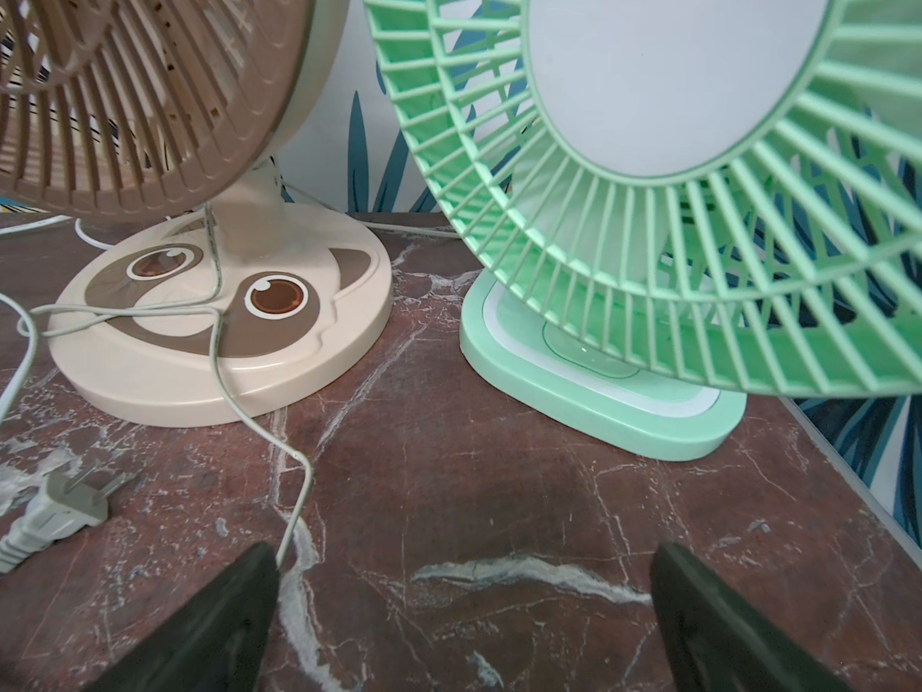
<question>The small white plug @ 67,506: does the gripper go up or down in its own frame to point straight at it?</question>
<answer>Down.</answer>
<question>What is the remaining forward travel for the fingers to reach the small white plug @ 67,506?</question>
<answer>2.3 inches.</answer>
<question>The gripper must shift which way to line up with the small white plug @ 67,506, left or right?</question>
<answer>Left.</answer>
